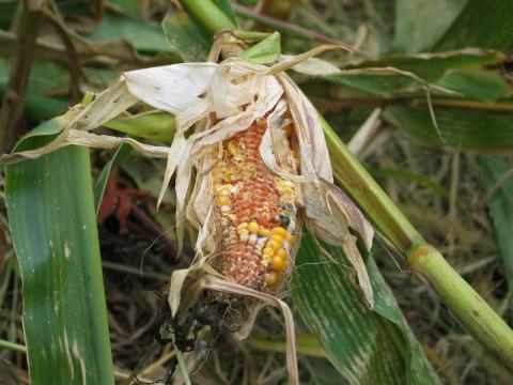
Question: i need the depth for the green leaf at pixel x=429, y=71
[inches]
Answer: 41.4 in or so.

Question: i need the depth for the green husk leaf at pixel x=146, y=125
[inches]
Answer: 31.9 in or so.

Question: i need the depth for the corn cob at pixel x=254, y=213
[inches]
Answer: 29.5 in or so.

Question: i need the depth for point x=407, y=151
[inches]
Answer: 52.2 in or so.

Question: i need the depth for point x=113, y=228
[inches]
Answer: 43.9 in or so.

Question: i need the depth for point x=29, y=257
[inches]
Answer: 31.2 in or so.

